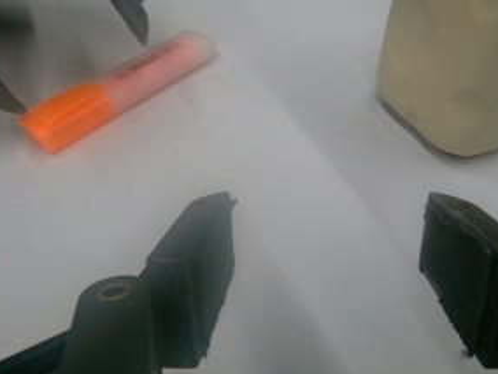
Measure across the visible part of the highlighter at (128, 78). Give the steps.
Actual span: about 11.4 cm
Edges: (31, 137), (201, 35)
Span in the image = sqrt((201 - 31)^2 + (137 - 35)^2) = 198 px
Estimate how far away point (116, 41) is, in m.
0.26
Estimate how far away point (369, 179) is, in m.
0.19
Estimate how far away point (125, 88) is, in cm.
21.2
